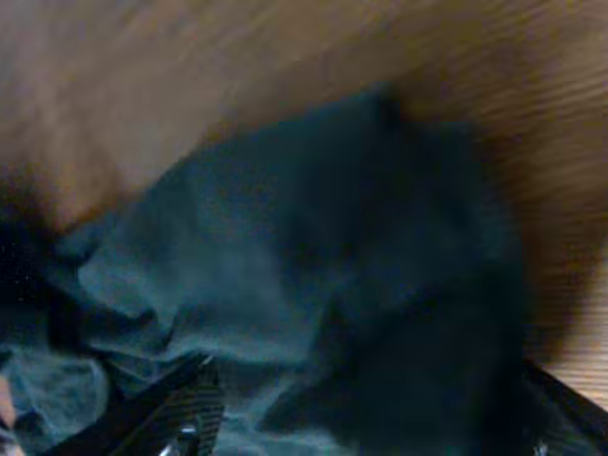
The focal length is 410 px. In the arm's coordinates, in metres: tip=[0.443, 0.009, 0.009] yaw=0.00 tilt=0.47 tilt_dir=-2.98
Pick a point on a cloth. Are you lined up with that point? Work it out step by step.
Cloth: at (310, 260)
Where the gripper would land: (362, 365)
Error right in the image: about -0.017 m
Error up in the image: about 0.022 m
Image right, in the arm's axes = (cos(yaw), sin(yaw)) = (cos(0.00), sin(0.00)) = (1.000, 0.000)
Image up, in the arm's axes = (-sin(yaw), cos(yaw)) = (0.000, 1.000)
Move = error right * image right + error up * image up = -0.017 * (1.000, 0.000) + 0.022 * (0.000, 1.000) = (-0.017, 0.022) m
New position = tip + move = (0.443, 0.009) + (-0.017, 0.022) = (0.426, 0.031) m
Distance to move = sqrt((-0.017)^2 + 0.022^2) = 0.028 m
Lined up (within 0.02 m)? 0.028 >= 0.02, so no
